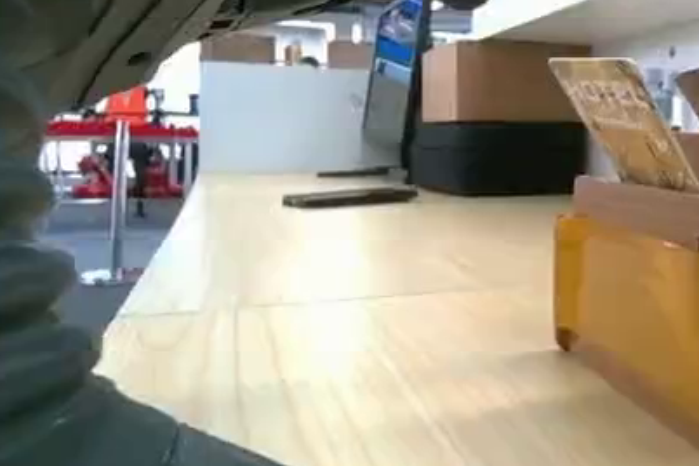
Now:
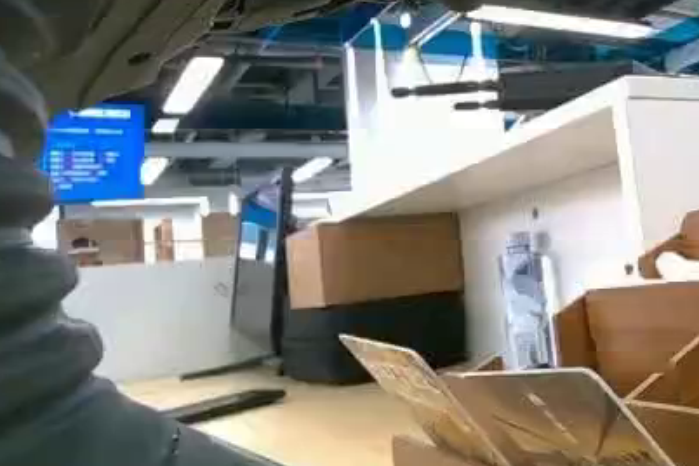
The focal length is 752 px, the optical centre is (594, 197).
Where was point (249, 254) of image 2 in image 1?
[383, 70]
